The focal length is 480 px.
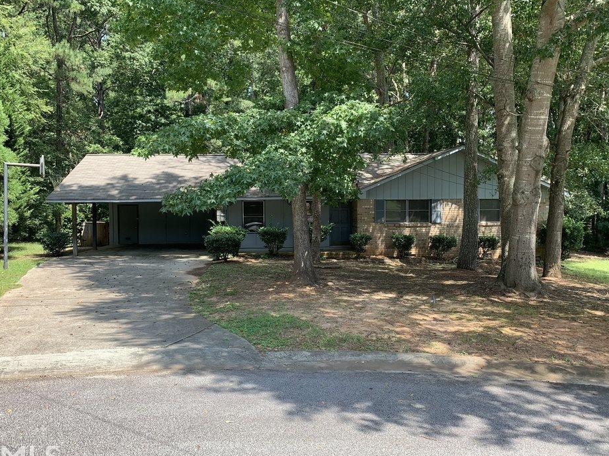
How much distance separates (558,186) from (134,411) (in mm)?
13013

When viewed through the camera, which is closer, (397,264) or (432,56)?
(432,56)

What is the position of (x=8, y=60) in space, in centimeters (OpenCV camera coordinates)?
(-1227, -698, 1961)

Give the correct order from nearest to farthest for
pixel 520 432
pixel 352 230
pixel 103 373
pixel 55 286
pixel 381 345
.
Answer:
pixel 520 432 < pixel 103 373 < pixel 381 345 < pixel 55 286 < pixel 352 230

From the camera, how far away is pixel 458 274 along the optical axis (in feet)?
49.5

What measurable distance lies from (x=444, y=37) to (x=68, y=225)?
21162 mm

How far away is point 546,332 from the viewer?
755 cm

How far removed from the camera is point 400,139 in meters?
11.8

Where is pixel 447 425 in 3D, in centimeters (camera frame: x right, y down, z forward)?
(129, 178, 433)

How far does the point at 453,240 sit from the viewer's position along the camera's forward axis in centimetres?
1953

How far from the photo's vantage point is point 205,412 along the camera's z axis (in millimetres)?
4532

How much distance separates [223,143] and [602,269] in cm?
1525

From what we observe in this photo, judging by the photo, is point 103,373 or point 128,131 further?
point 128,131

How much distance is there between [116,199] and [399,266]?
35.7 ft

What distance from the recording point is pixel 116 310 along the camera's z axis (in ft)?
29.8

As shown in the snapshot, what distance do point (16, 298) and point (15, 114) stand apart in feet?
38.5

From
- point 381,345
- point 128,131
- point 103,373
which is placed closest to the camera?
point 103,373

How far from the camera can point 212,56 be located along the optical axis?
1273cm

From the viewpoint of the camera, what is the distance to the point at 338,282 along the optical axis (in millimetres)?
12531

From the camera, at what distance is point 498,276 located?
36.5ft

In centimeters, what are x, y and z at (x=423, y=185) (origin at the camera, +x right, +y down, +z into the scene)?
(491, -174, 1978)

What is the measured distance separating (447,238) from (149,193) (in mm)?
12097

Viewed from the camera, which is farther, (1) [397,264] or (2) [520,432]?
(1) [397,264]
